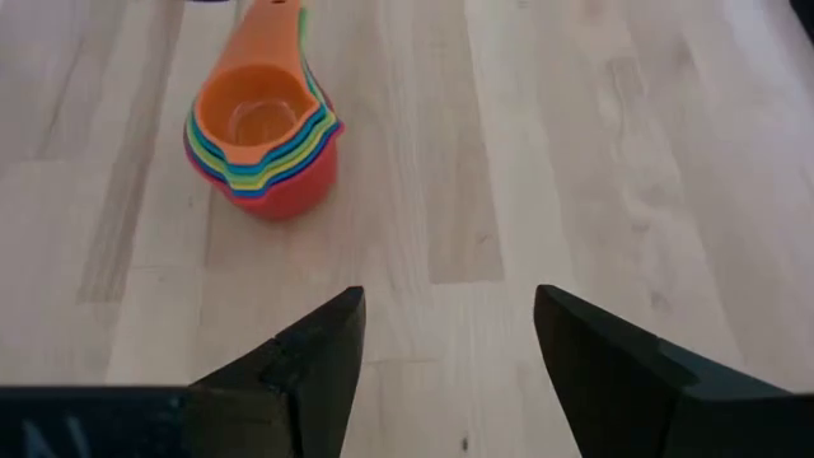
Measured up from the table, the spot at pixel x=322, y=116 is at 6.4 cm.
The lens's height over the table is 25.3 cm.
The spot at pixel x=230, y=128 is 5.3 cm above the table.
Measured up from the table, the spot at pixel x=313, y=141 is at 6.1 cm.
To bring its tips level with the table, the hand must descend 14.6 cm.
